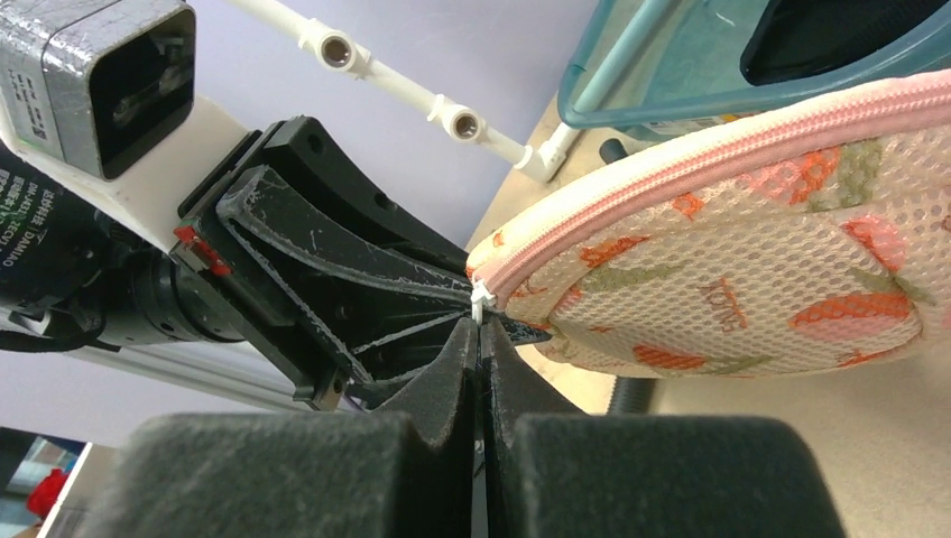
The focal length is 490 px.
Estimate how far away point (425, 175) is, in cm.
75.1
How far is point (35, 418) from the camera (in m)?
0.77
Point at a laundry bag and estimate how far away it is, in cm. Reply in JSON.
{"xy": [738, 257], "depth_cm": 11.5}
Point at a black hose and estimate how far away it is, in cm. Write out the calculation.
Pixel: (631, 392)
Edge pixels: (611, 396), (652, 396)
Span in the image = 652 - 611 = 41 px
Actual span ≈ 3.0 cm
Depth = focal length × actual span / span in the image = 490 × 3.0 / 41 = 35.9 cm
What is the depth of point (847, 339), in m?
0.14
